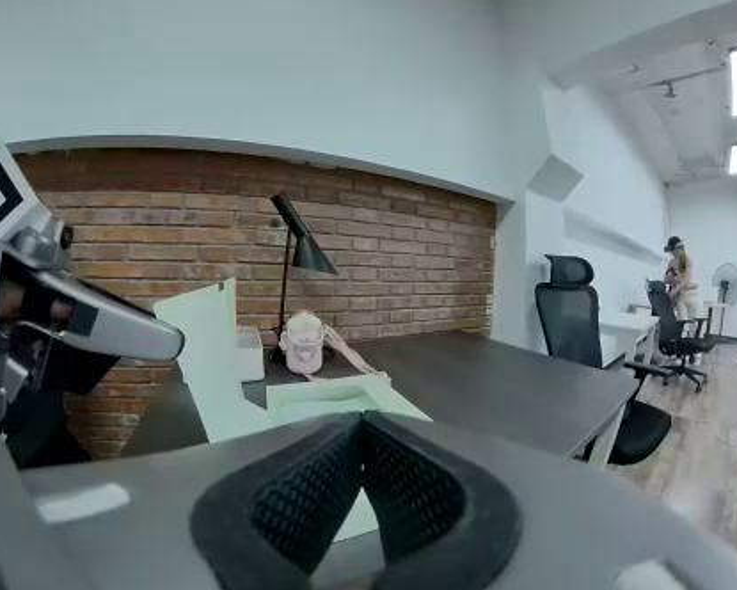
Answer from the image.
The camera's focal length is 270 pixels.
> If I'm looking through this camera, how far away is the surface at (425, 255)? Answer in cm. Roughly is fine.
Roughly 120 centimetres from the viewpoint.
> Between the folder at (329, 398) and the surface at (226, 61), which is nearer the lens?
The closer one is the folder at (329, 398).
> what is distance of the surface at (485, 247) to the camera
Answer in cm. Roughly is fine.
Roughly 137 centimetres from the viewpoint.
